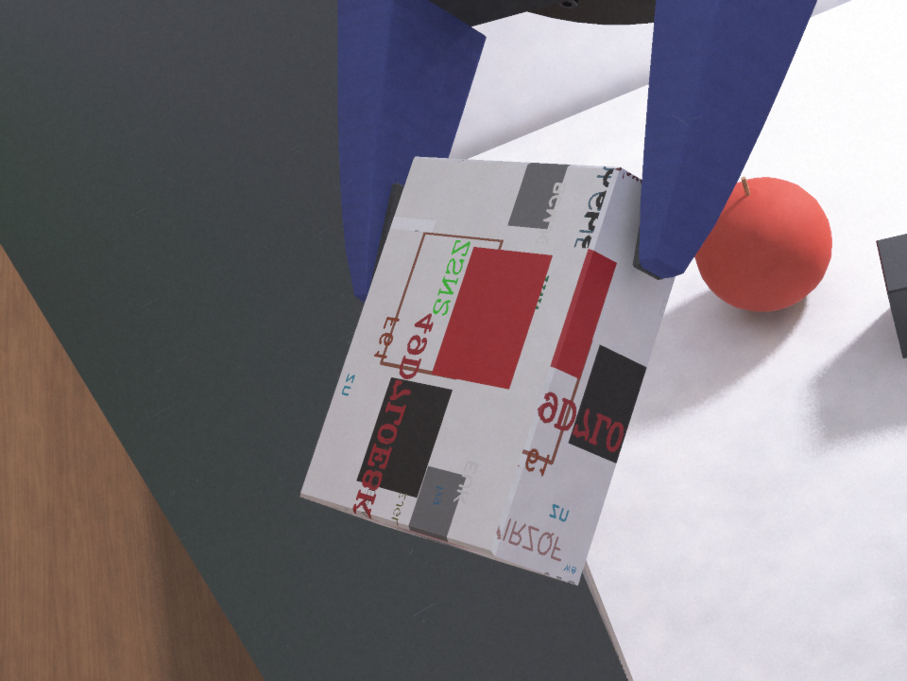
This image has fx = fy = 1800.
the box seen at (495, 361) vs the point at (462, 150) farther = point at (462, 150)
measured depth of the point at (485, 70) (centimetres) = 111
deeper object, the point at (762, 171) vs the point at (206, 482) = point at (206, 482)
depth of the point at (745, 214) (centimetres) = 89
